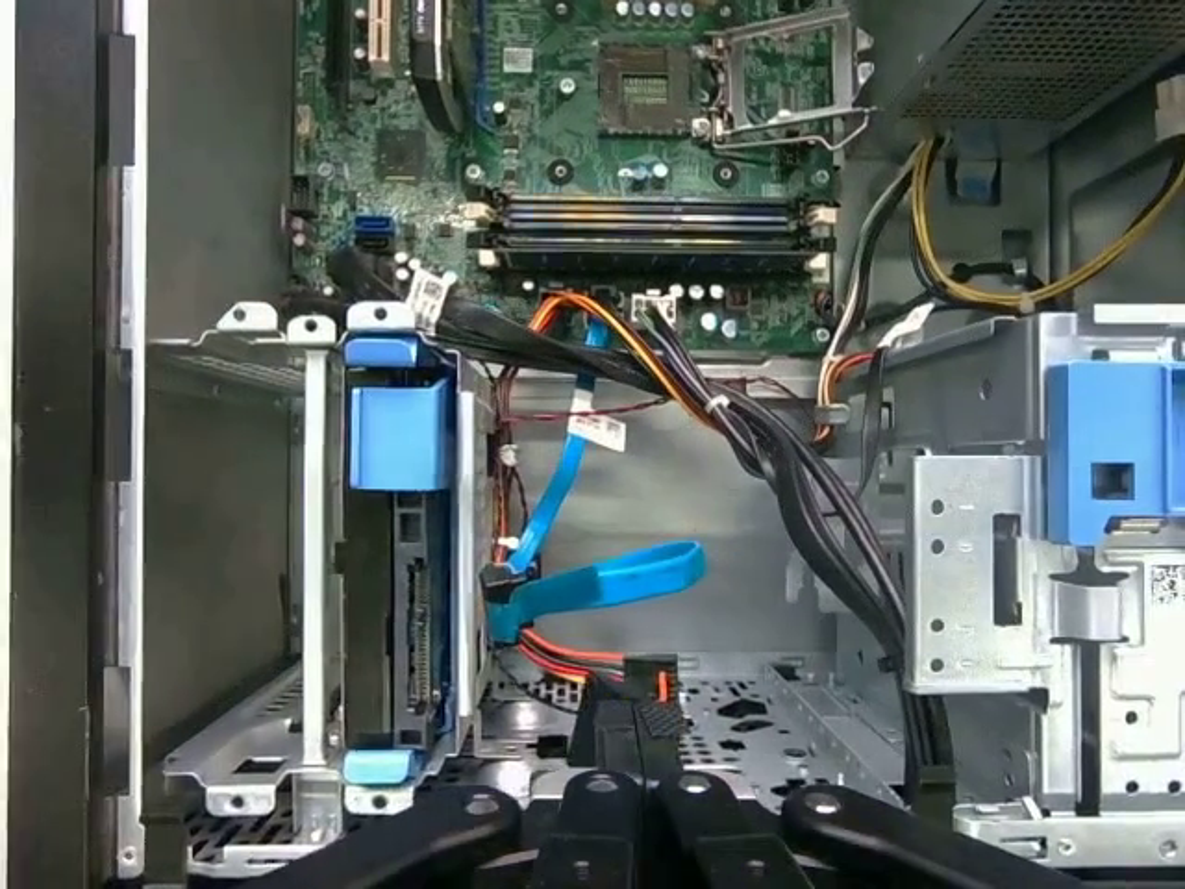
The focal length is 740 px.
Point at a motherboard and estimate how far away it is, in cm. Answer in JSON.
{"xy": [521, 147], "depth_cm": 33.0}
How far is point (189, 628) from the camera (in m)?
0.23
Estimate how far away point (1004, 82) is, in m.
0.28
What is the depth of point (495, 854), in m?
0.10
